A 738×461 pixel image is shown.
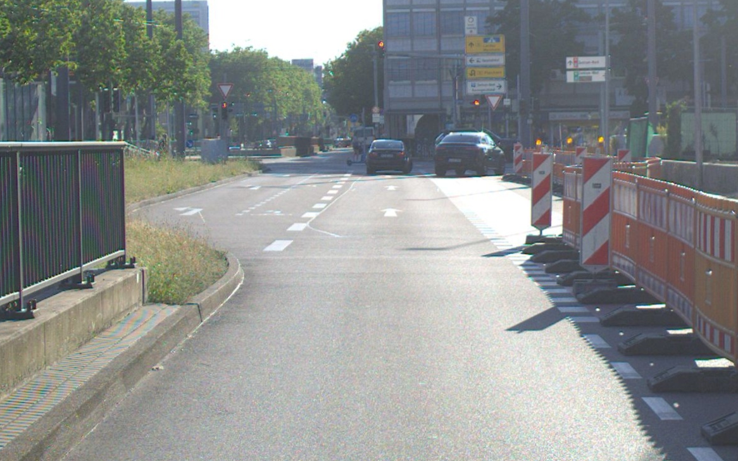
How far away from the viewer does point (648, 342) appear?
1522 cm

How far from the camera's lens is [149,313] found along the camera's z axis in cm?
1641

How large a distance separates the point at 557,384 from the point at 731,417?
5.94 ft

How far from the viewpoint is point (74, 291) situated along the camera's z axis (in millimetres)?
14773

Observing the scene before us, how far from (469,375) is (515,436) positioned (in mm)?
2815

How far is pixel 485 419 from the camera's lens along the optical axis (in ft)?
38.7

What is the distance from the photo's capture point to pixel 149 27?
72.1m

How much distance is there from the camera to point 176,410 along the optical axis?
1214 cm

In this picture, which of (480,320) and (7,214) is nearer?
(7,214)

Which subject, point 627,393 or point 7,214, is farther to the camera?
point 627,393

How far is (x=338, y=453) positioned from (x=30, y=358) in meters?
1.93

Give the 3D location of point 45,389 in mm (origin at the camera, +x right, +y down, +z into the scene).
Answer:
(-1740, 848, 11727)

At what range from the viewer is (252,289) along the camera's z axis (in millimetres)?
21344

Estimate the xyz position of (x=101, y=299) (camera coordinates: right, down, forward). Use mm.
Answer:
(-1753, 447, 14268)

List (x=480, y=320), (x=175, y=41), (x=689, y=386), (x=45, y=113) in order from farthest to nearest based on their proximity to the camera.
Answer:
(x=175, y=41), (x=45, y=113), (x=480, y=320), (x=689, y=386)

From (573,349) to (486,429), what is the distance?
4.23 meters

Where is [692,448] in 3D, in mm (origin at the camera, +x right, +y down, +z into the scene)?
(1567, 1048, 10509)

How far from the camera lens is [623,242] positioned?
20499 millimetres

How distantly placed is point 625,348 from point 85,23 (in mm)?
37797

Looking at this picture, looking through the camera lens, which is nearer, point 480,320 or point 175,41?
point 480,320

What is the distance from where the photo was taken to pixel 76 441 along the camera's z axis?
407 inches

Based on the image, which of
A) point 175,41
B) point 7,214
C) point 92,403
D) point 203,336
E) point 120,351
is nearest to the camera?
point 92,403

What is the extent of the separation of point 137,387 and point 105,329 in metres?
1.74
